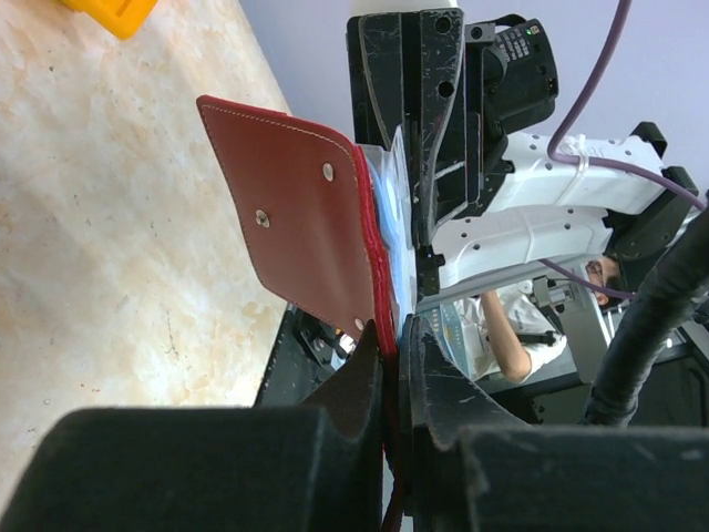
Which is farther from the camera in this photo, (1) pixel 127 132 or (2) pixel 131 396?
(1) pixel 127 132

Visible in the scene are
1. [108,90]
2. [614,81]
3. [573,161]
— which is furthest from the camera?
[614,81]

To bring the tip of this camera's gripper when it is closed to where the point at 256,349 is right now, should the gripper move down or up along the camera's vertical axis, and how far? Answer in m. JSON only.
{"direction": "down", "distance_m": 0.052}

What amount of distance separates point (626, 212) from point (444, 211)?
0.310 metres

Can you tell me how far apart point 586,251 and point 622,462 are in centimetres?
53.6

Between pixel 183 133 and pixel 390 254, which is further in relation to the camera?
pixel 183 133

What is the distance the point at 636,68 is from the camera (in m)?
0.691

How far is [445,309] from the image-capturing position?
0.982 m

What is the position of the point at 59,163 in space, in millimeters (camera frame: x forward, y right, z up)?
(283, -165, 58)

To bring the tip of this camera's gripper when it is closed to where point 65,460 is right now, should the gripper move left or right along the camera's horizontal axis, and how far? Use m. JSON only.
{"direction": "left", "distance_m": 0.034}

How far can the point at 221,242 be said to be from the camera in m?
0.422

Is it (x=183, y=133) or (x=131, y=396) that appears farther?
(x=183, y=133)

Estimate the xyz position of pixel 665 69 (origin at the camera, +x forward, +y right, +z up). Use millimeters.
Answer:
(687, 478, 303)

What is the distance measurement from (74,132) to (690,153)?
0.874m

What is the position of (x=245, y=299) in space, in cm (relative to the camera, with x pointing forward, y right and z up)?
(43.0, -9.4, -3.0)

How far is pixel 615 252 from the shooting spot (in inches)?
19.78

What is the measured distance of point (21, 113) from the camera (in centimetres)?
26.9

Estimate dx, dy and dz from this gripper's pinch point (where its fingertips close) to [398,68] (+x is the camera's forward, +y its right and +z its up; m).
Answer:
(0.086, 0.007, 0.117)

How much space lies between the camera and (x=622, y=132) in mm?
748

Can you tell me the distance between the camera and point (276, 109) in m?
0.663

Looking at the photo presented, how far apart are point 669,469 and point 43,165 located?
313mm

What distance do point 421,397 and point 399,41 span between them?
0.200 m

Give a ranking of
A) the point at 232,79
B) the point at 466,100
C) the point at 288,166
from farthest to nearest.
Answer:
the point at 232,79 > the point at 466,100 > the point at 288,166

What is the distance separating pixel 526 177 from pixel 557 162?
3.8 cm

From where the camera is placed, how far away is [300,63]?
0.742 meters

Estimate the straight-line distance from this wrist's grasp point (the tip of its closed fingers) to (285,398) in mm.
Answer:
314

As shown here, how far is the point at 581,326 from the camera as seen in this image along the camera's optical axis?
1.078 m
